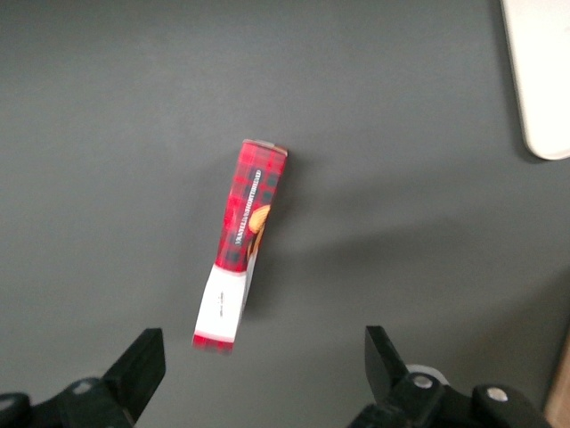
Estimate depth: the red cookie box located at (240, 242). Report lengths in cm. approx. 31.7 centimeters
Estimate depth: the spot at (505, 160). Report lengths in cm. approx. 40.8 centimeters
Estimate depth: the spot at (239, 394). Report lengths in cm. approx. 47.0 centimeters
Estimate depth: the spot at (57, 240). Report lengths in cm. approx. 41.7 centimeters
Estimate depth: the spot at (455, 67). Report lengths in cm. approx. 38.5 centimeters
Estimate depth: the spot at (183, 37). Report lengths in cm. approx. 37.2 centimeters
